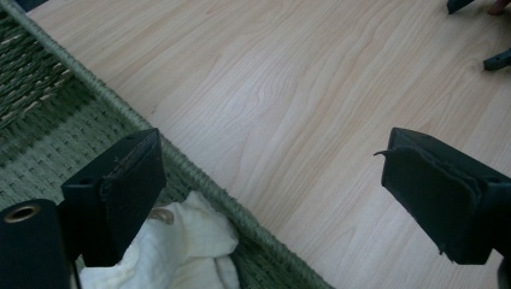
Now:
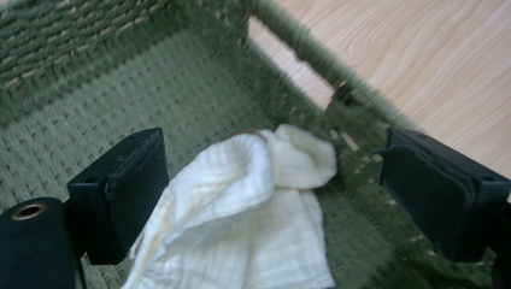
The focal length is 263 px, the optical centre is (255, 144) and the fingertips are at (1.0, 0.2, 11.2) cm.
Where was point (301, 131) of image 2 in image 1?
[205, 199]
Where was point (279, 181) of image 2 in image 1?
[192, 252]
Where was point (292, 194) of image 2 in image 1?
[207, 263]
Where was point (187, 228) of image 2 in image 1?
out of view
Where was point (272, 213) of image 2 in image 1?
[190, 286]
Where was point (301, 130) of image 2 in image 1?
[205, 199]
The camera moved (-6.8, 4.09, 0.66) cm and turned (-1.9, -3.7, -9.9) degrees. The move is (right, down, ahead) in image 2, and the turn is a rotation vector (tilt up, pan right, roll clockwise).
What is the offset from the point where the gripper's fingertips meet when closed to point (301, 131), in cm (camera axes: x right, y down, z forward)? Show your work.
In image 1: (205, 199)
Lens distortion: small
Without the rotation = (205, 199) rotated by (1.9, 3.7, 9.9) degrees = (215, 182)
Parallax in x = 215 − 301 = -86 px
Pixels from centre = 215 − 255 = -40 px
Depth = (focal length × move right − pixels from centre × move ahead) / parallax = (263 × (-6.8) − (-40) × 0.66) / (-86) = (-1788.4 − (-26.4)) / (-86) = -1762 / (-86) = 20.5 cm
Right of the camera = (x − centre x) × depth / focal length = (301 − 255) × 20.5 / 263 = 3.6 cm
Down from the camera = (y − centre y) × depth / focal length = (131 − 144) × 20.5 / 263 = -1.0 cm
From the fingertips = (right, down, depth) − fingertips = (3.6, -1.0, 20.5) − (1.0, 0.2, 11.2) = (2.6, -1.2, 9.3) cm
If I closed now, would that point be between the fingertips? no
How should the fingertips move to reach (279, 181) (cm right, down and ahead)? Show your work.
In image 1: (192, 252)
Lens distortion: small
Without the rotation = (192, 252) rotated by (1.9, 3.7, 9.9) degrees = (194, 230)
Parallax in x = 194 − 279 = -85 px
Pixels from centre = 194 − 255 = -61 px
Depth = (focal length × move right − pixels from centre × move ahead) / parallax = (263 × (-6.8) − (-61) × 0.66) / (-85) = (-1788.4 − (-40.26)) / (-85) = -1748.14 / (-85) = 20.6 cm
Right of the camera = (x − centre x) × depth / focal length = (279 − 255) × 20.6 / 263 = 1.9 cm
Down from the camera = (y − centre y) × depth / focal length = (181 − 144) × 20.6 / 263 = 2.9 cm
From the fingertips = (right, down, depth) − fingertips = (1.9, 2.9, 20.6) − (1.0, 0.2, 11.2) = (0.9, 2.7, 9.4) cm
If I closed now, would that point be between the fingertips? no
